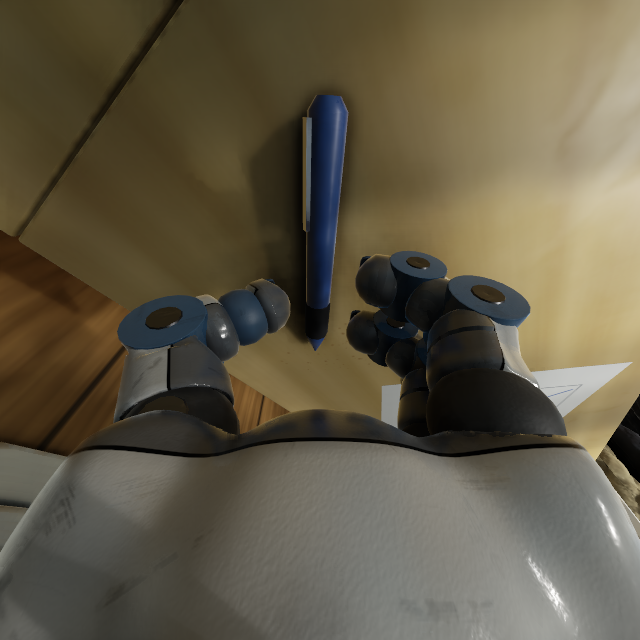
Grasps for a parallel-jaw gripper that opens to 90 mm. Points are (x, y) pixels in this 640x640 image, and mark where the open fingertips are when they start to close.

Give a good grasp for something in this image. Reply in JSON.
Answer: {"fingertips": [[286, 264], [351, 267]]}

